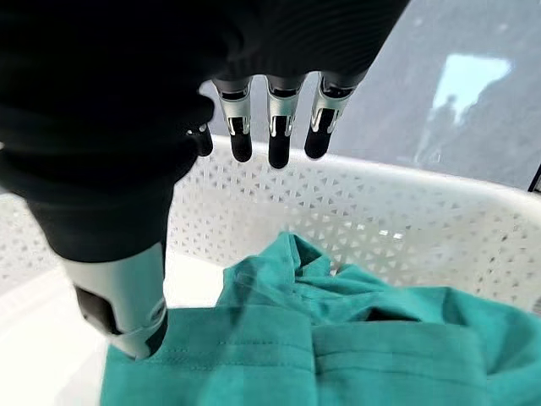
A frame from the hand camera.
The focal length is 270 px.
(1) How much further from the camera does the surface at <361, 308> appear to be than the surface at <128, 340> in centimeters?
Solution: Around 7.4 centimetres deeper.
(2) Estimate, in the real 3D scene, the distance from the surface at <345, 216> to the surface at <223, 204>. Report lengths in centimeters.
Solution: approx 12.4 centimetres
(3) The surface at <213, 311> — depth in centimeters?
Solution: I'd say 12.1 centimetres.
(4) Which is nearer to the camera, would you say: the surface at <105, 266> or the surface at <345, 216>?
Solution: Should be the surface at <105, 266>.
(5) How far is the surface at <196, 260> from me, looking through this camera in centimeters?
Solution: It's about 33.1 centimetres away.
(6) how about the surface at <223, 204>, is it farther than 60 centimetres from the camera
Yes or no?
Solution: No
